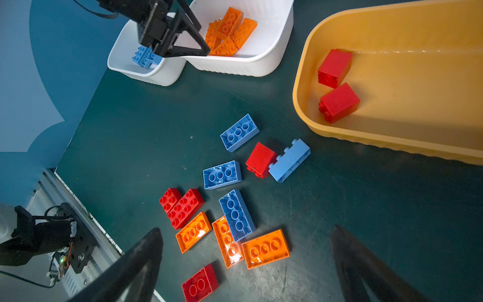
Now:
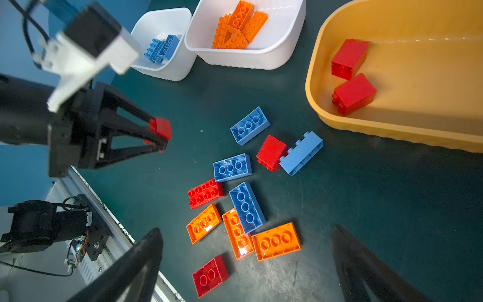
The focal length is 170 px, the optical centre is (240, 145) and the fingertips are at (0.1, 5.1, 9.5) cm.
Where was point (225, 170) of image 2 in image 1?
[215, 177]
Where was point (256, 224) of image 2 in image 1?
[246, 231]
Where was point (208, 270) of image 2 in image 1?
[198, 279]
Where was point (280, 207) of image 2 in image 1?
[269, 214]
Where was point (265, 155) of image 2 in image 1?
[254, 162]
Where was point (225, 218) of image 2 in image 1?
[215, 226]
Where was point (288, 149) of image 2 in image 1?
[277, 156]
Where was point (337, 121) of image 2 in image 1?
[322, 130]
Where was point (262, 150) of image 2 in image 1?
[251, 157]
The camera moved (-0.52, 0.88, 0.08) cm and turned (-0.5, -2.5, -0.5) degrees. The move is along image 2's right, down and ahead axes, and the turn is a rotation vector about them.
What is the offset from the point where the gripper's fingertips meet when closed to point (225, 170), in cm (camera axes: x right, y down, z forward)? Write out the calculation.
Same point in image 1: (215, 177)
Lens distortion: small
Corrected for the turn = (215, 177) rotated by (0.5, 2.5, 0.5) degrees = (222, 175)
Shift in y = 175 - 170 = 5 px, too small to triangulate
Depth: about 29.9 cm
Right of the camera: about -2.6 cm
Down from the camera: about 4.2 cm
From the fingertips = (right, down, depth) - fingertips = (-2.6, 4.2, 29.9) - (0.1, 5.1, 9.5) = (-2.7, -0.9, 20.4) cm
If I closed now, would that point be between the fingertips? no
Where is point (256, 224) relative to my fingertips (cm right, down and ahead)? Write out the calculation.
Same point in image 1: (246, 231)
Lens distortion: small
Corrected for the turn = (246, 231) rotated by (0.5, 2.5, 0.5) degrees = (253, 229)
Shift in y = 229 - 224 = 5 px, too small to triangulate
Depth: about 25.5 cm
Right of the camera: about 2.5 cm
Down from the camera: about 11.1 cm
From the fingertips = (right, down, depth) - fingertips = (2.5, 11.1, 25.5) - (0.1, 5.1, 9.5) = (2.4, 6.0, 16.0) cm
If I closed now, would that point be between the fingertips? no
